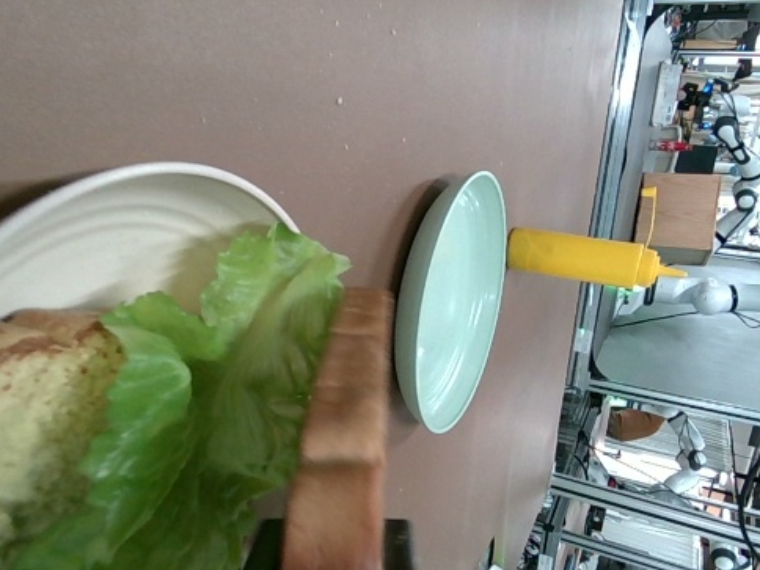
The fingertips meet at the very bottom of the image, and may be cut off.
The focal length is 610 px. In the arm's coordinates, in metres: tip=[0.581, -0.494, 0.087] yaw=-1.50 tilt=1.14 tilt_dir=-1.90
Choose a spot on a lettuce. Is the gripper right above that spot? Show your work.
Lettuce: pixel (209, 391)
Where the gripper would land: (171, 491)
Error right in the image ≈ 0.025 m
Error up in the image ≈ 0.022 m
Image right, in the arm's axes = (cos(yaw), sin(yaw)) = (cos(-1.50), sin(-1.50)) = (0.071, -0.997)
Image up, in the arm's axes = (-sin(yaw), cos(yaw)) = (0.997, 0.071)
Move = error right · image right + error up · image up = 0.025 · (0.071, -0.997) + 0.022 · (0.997, 0.071) = (0.024, -0.023) m
Target = tip + move = (0.581, -0.494) + (0.024, -0.023) = (0.605, -0.517) m
Length of the move = √(0.024² + (-0.023)²) = 0.033 m
Lined up (within 0.02 m)? 0.033 ≥ 0.02, so no
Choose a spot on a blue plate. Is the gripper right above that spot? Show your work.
Blue plate: pixel (454, 270)
Where the gripper would land: (171, 491)
Error right in the image ≈ 0.336 m
Error up in the image ≈ -0.048 m (as if seen from straight overhead; perspective puts the point's pixel above the landing spot)
Image right, in the arm's axes = (cos(yaw), sin(yaw)) = (cos(-1.50), sin(-1.50)) = (0.071, -0.997)
Image up, in the arm's axes = (-sin(yaw), cos(yaw)) = (0.997, 0.071)
Move = error right · image right + error up · image up = 0.336 · (0.071, -0.997) + (-0.048) · (0.997, 0.071) = (-0.024, -0.338) m
Target = tip + move = (0.581, -0.494) + (-0.024, -0.338) = (0.557, -0.832) m
Length of the move = √((-0.024)² + (-0.338)²) = 0.339 m
Lined up (within 0.02 m)? 0.339 ≥ 0.02, so no
